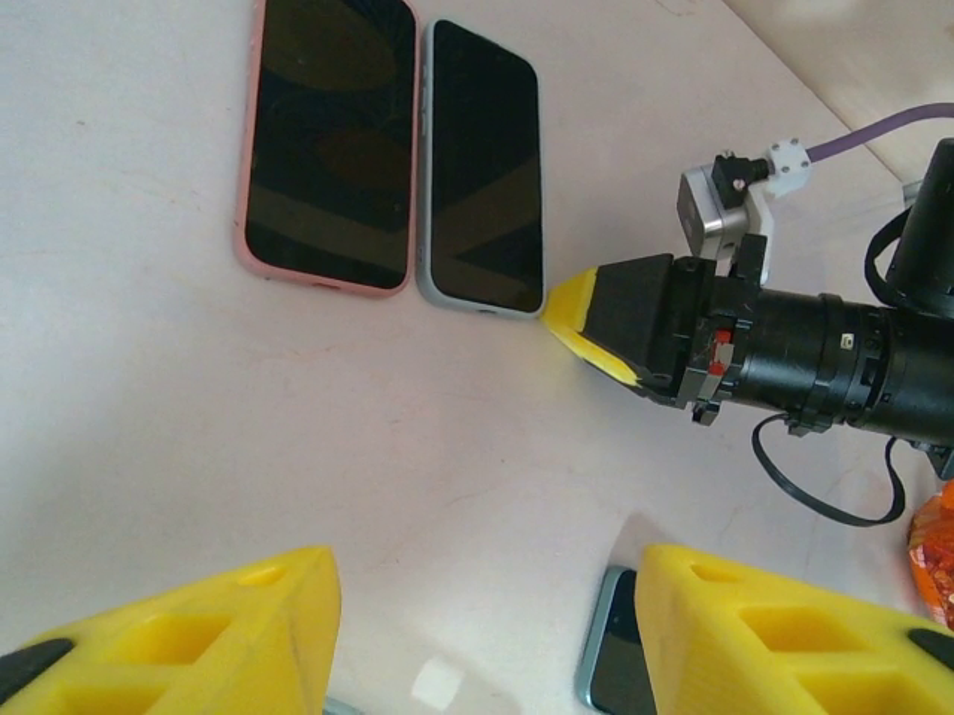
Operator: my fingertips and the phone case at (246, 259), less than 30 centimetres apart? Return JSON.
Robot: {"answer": true}
